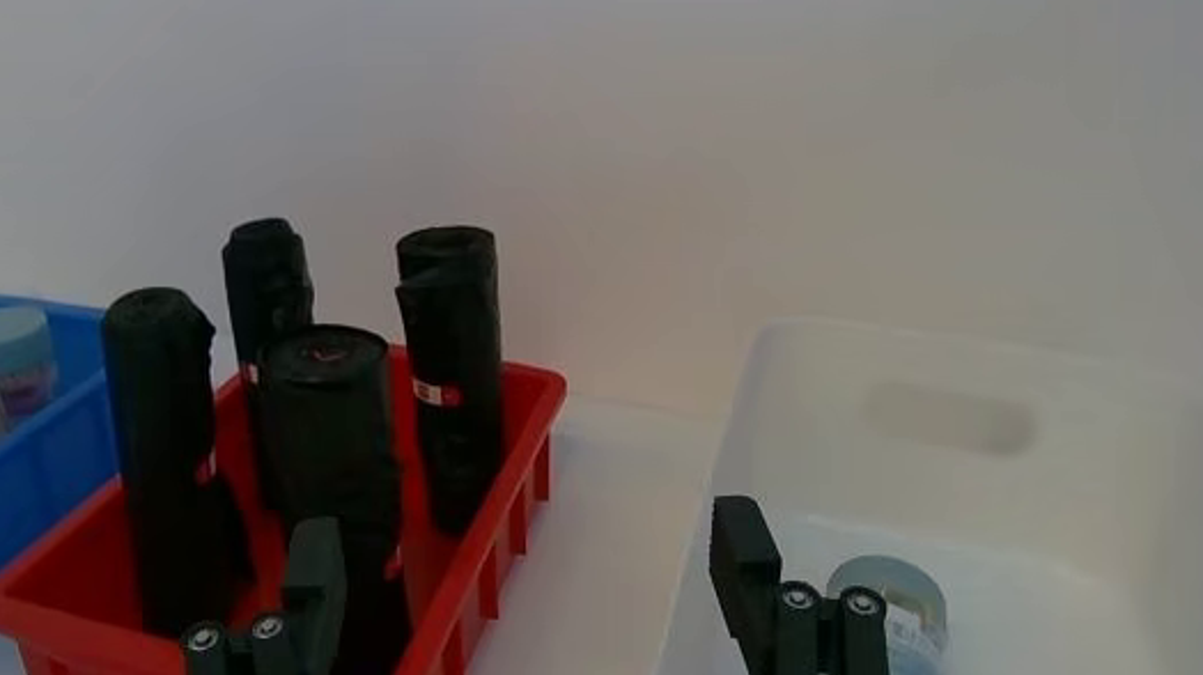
### Compute the real length of the black roll at (446, 262).
(A) 6 in
(B) 16 in
(C) 10 in
A

### what is distance of the black roll at (446, 262) to the camera
(A) 34 in
(B) 70 in
(C) 147 in
(D) 16 in
D

### For a 1 in opening, is the black roll at (446, 262) narrow enough?
(A) No
(B) Yes
A

